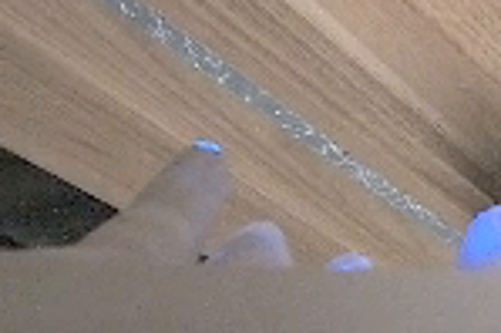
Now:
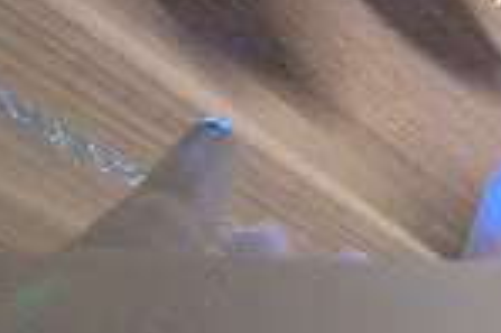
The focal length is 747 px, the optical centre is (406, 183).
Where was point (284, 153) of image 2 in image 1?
[354, 45]
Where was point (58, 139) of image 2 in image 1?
[157, 33]
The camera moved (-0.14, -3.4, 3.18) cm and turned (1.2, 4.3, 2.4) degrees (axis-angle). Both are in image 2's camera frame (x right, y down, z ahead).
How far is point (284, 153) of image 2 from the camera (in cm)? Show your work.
In image 1: (354, 45)
Lens distortion: small, but non-square pixels can throw off triangulation
Estimated depth ≈ 27.1 cm
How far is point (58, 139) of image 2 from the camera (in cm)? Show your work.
In image 1: (157, 33)
Lens distortion: small, but non-square pixels can throw off triangulation
Estimated depth ≈ 29.5 cm
